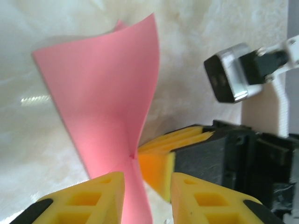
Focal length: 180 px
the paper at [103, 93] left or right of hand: Left.
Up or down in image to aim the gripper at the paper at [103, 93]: Up.
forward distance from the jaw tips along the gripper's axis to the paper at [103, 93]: 60 millimeters.
